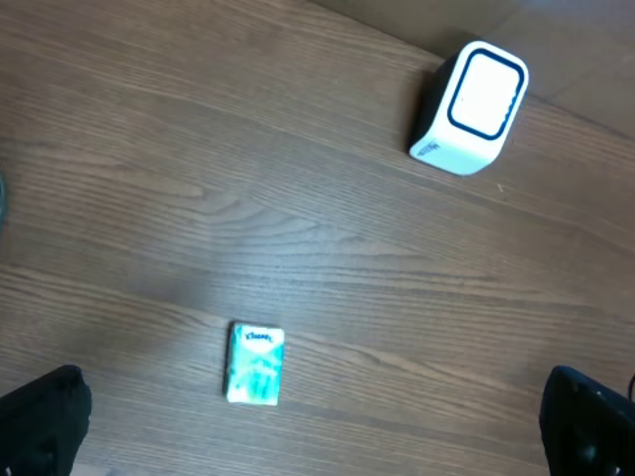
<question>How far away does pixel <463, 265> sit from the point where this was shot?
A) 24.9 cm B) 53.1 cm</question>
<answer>B) 53.1 cm</answer>
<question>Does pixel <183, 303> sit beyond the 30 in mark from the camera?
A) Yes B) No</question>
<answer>B) No</answer>
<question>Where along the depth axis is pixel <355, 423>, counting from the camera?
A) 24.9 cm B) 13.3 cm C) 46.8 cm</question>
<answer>C) 46.8 cm</answer>
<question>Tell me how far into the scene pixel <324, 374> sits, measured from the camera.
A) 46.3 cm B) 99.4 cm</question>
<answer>A) 46.3 cm</answer>
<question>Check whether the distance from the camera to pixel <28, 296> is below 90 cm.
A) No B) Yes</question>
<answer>B) Yes</answer>
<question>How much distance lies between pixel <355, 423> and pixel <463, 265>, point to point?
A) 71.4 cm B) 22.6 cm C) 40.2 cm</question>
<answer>B) 22.6 cm</answer>
